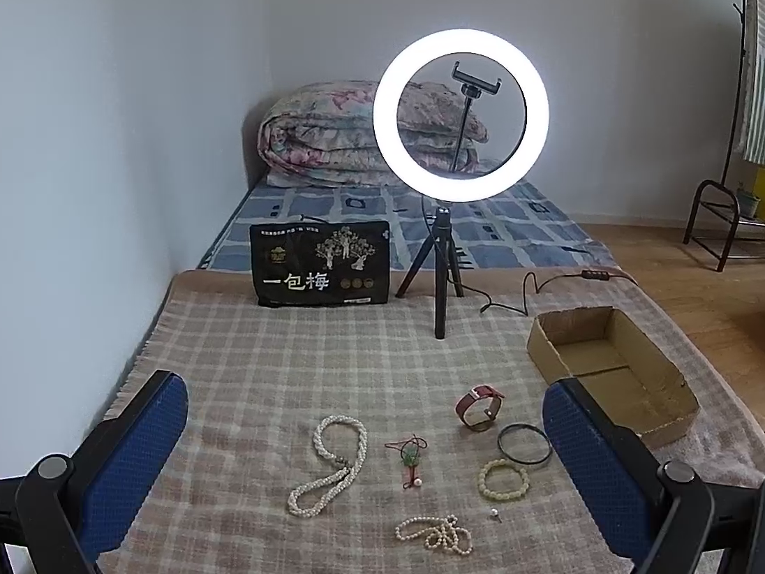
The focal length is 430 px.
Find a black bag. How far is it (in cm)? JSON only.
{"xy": [303, 263], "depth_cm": 72.9}
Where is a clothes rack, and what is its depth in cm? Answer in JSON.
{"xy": [726, 209], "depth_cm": 162.3}
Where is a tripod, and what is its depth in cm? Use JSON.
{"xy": [438, 238], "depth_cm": 68.8}
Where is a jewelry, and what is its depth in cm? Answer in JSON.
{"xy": [350, 468], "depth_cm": 44.8}
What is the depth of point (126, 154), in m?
0.59
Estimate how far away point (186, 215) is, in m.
0.86
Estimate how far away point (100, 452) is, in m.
0.07
